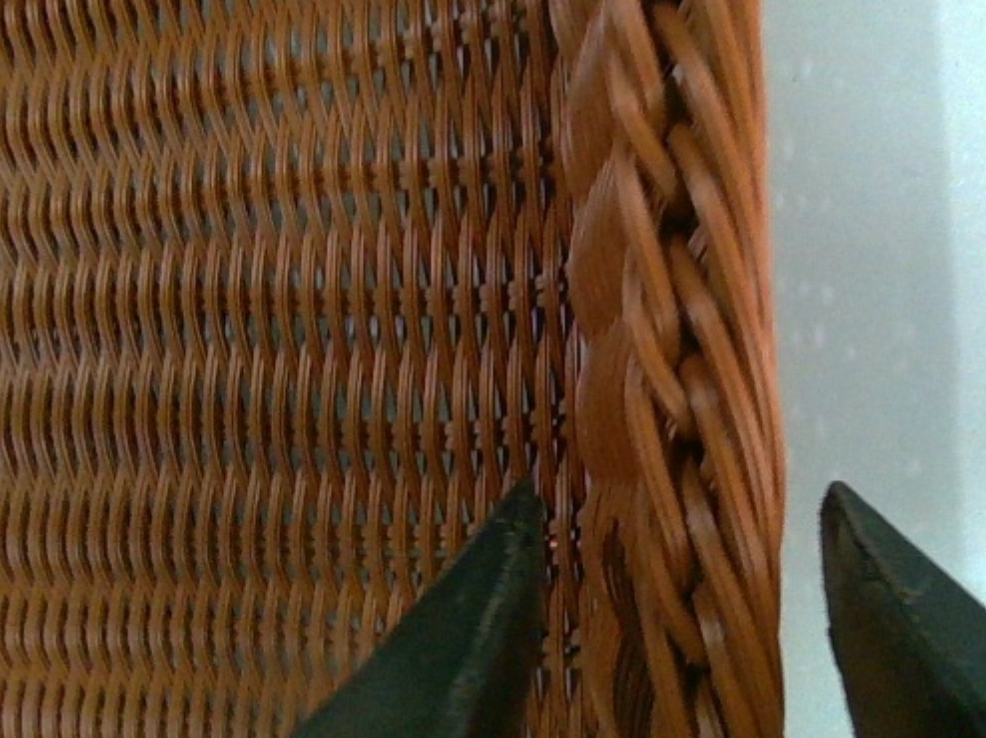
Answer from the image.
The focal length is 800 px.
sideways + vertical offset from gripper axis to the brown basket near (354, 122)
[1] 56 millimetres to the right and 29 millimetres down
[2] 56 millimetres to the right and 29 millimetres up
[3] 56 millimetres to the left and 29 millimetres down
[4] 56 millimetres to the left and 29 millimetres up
[4]

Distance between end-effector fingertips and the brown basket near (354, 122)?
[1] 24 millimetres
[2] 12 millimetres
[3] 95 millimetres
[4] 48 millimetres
[3]

